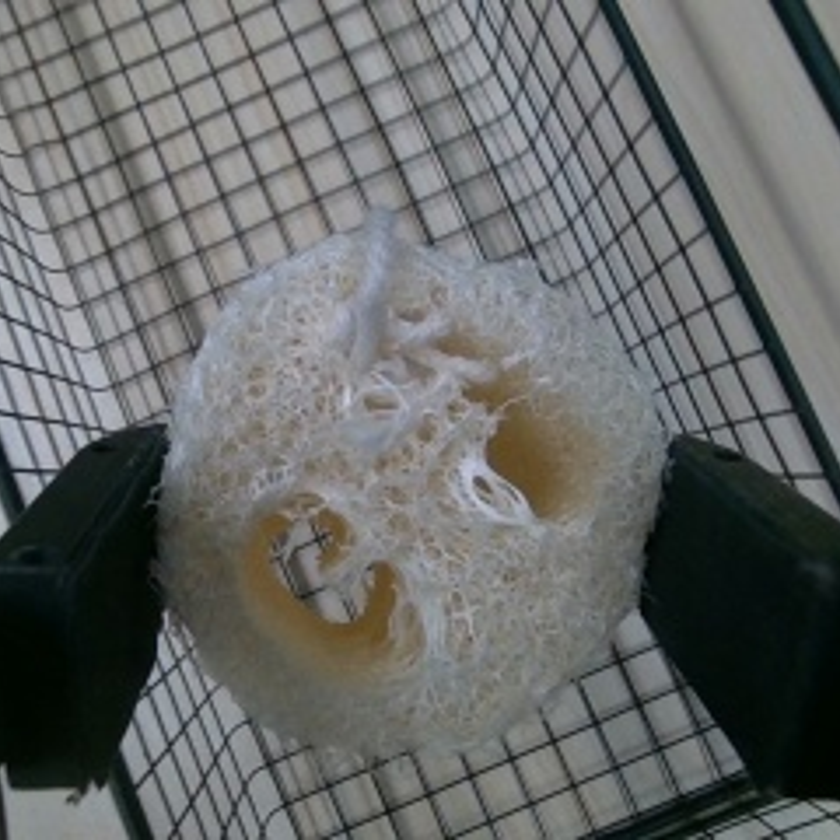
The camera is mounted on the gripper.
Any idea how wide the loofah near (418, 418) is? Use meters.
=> 0.051 meters
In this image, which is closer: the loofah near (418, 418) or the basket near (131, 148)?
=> The loofah
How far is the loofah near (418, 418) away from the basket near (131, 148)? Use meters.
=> 0.193 meters
